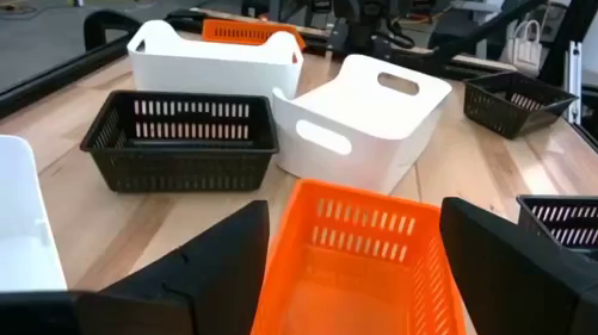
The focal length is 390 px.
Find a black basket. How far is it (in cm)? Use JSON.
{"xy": [202, 132], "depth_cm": 41.0}
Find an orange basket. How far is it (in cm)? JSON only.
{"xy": [361, 299], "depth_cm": 28.0}
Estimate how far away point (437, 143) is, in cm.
51.0
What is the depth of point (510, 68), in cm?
84.8
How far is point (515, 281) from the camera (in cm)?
7.2
